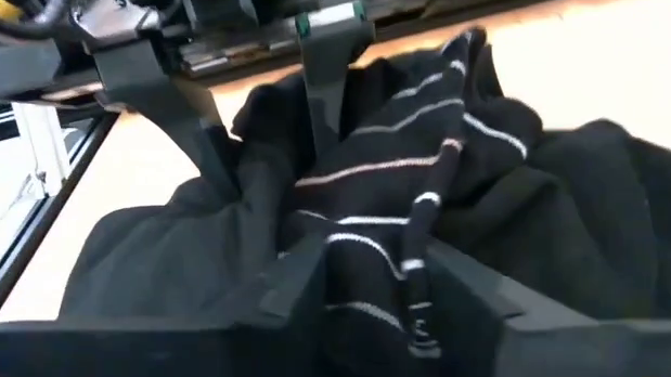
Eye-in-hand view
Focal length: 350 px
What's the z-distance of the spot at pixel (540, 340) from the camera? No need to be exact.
In this image, the depth of the spot at pixel (540, 340) is roughly 5cm.
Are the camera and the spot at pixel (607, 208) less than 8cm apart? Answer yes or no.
No.
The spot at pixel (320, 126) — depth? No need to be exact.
The distance from the camera to the spot at pixel (320, 126) comes out to 15cm.
